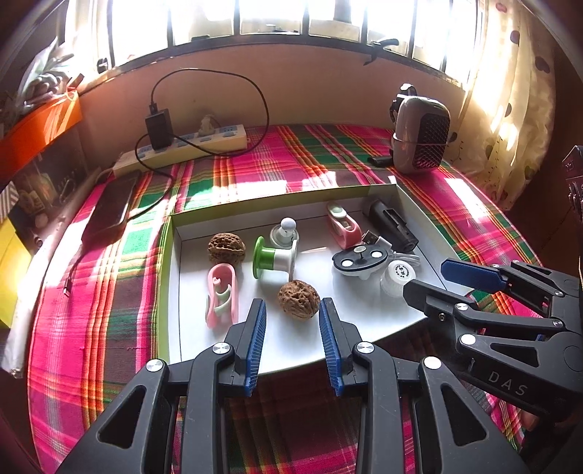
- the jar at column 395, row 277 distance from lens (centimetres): 16.6
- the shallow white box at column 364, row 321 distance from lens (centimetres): 16.2
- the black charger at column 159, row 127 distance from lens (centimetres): 29.6
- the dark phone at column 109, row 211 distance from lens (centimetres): 22.8
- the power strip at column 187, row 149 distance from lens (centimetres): 32.3
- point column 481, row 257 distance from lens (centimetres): 20.8
